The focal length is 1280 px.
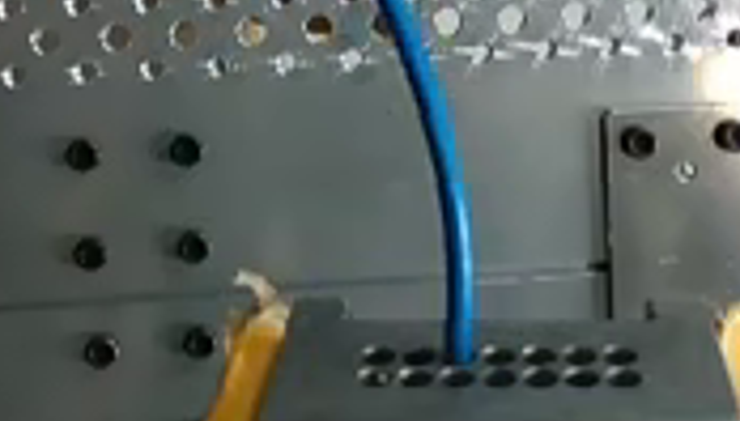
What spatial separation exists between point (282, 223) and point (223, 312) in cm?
3.4

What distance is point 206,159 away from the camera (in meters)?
0.395

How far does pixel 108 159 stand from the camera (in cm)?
39.5

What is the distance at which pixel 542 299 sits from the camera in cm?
40.3

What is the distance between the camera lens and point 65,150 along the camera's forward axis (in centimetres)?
39.4

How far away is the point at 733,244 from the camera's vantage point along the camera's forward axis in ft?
1.298

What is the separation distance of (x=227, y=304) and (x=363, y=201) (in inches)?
2.08

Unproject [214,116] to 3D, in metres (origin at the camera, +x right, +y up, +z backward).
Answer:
(-0.047, 0.028, -0.393)

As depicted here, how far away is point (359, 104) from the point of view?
1.290 feet

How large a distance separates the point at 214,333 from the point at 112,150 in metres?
0.064

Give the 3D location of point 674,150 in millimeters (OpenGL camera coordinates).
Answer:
(95, 19, -392)

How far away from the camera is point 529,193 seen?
1.305 feet

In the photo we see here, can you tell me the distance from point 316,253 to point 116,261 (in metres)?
0.060

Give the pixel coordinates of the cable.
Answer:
[414,65]

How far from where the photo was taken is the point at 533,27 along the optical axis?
390 mm
